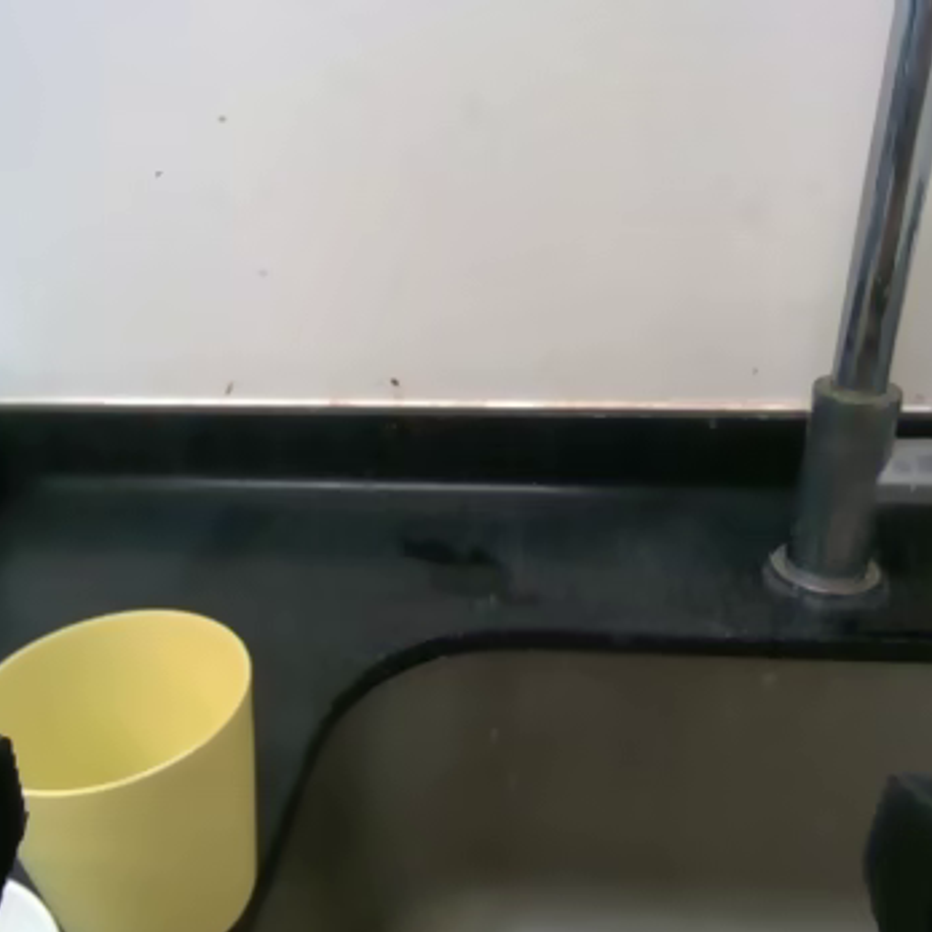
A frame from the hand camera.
> Can you see if the tap at <877, 320> is left of the fingertips? Yes or no?
No.
> Measured only along the gripper's pointing direction, how far away from the fingertips is the tap at <877, 320> (cm)?
31.4 cm.
